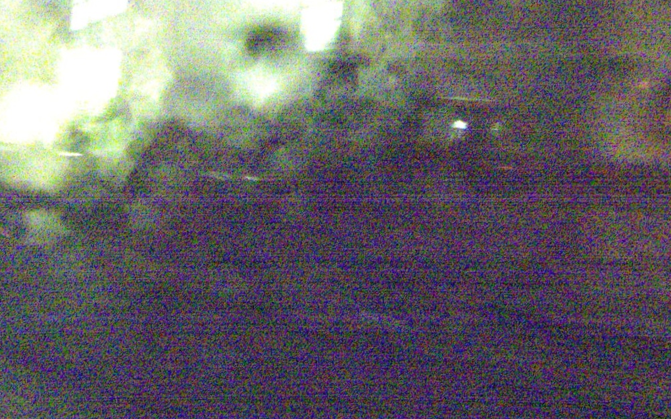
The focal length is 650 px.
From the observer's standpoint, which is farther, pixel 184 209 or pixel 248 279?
pixel 184 209

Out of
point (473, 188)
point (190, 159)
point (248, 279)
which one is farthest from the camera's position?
point (190, 159)

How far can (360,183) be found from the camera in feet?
22.1

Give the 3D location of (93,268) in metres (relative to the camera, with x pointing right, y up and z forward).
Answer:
(-3.09, -0.73, 8.06)

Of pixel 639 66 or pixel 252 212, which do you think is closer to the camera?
pixel 252 212

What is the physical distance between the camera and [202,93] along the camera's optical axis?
1789 cm

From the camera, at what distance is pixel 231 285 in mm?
7256

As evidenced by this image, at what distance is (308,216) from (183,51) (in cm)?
1189

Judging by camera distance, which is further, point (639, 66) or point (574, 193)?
point (639, 66)

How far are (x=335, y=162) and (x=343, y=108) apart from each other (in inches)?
53.3

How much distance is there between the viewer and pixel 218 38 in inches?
707

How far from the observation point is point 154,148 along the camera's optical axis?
26.4ft

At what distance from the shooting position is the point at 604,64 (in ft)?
37.0

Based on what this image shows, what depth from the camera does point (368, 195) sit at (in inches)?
293

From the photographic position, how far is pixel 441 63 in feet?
41.0

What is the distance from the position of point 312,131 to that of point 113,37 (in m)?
11.0

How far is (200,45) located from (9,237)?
963 cm

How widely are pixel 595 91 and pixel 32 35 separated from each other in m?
18.3

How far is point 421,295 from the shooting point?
6.24m

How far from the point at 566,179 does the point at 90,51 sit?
16.3 meters

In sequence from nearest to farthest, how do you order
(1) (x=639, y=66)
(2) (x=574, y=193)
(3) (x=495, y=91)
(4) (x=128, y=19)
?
(2) (x=574, y=193), (1) (x=639, y=66), (3) (x=495, y=91), (4) (x=128, y=19)

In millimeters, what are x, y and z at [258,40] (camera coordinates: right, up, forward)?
(-2276, 4769, 18750)

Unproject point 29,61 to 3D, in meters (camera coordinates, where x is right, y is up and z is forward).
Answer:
(-10.57, 4.90, 21.43)
